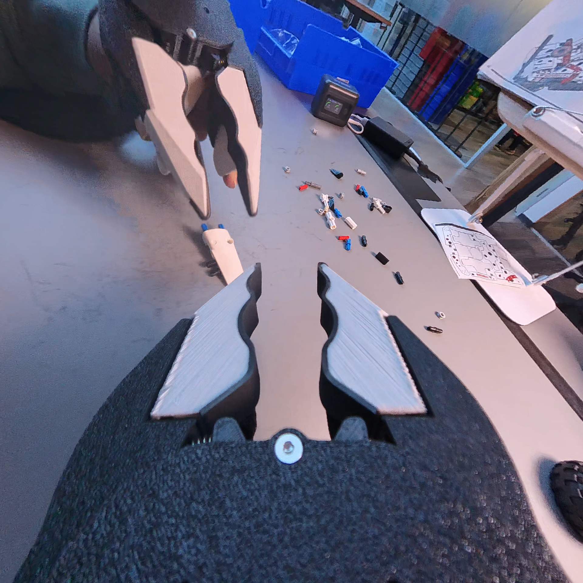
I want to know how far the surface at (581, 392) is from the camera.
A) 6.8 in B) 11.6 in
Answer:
B) 11.6 in
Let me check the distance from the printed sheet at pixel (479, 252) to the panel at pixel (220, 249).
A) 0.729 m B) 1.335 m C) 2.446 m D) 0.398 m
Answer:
D) 0.398 m
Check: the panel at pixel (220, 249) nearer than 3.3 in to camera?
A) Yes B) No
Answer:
B) No
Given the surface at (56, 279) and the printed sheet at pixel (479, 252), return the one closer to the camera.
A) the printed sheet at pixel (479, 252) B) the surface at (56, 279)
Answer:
B) the surface at (56, 279)
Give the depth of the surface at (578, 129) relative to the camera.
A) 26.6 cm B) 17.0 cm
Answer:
A) 26.6 cm
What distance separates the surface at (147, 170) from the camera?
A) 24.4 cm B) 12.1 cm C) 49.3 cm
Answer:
A) 24.4 cm
